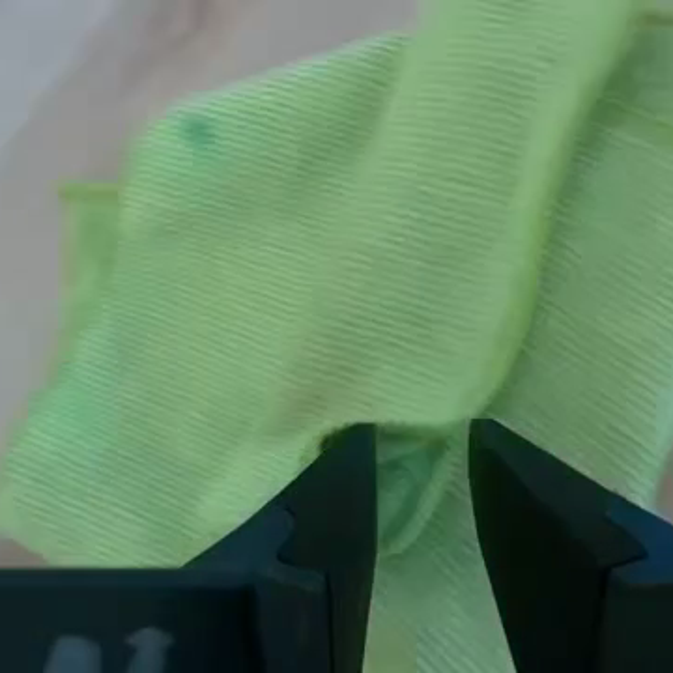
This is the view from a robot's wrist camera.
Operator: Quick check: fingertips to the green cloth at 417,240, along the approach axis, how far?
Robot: ~43 mm.
